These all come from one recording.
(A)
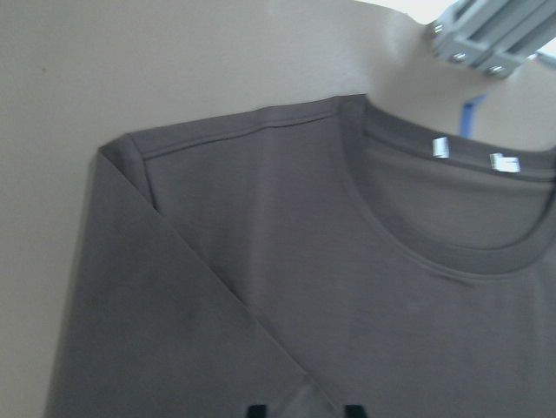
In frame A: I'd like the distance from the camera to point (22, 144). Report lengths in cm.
Close to 21.8cm.
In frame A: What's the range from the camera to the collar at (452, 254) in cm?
27.1cm from the camera.
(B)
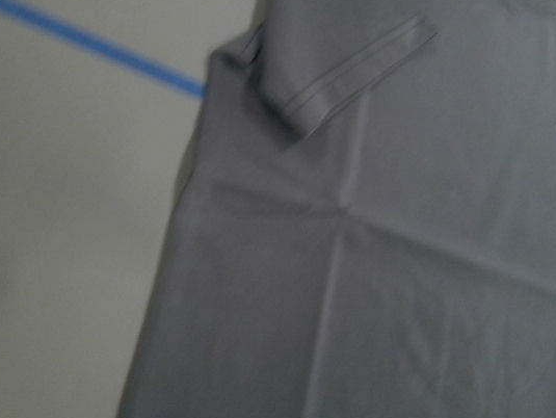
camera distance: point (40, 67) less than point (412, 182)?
Yes.
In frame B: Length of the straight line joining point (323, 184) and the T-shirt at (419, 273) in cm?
They're about 9.7cm apart.
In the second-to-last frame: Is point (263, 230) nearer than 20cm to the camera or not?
No.
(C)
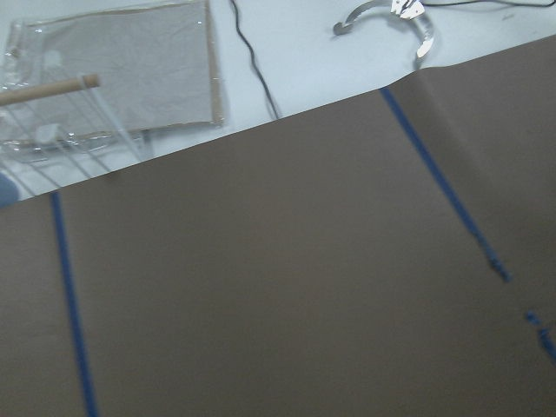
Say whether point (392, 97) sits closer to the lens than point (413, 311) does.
No.
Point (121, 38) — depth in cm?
Somewhere near 61.5cm.
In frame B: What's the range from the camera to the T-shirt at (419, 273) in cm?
The camera is 34.2cm from the T-shirt at (419, 273).
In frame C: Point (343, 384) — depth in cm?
Close to 35.8cm.
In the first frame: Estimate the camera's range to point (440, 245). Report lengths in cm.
27.0cm or so.
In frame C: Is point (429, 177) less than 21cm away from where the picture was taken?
No.
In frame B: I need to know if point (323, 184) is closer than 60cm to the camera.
Yes.
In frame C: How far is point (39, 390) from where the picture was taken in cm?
Maybe 38.0cm.
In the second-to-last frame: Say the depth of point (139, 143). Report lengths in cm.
Depth: 26.7cm.
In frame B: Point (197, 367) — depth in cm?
It's about 26.2cm away.
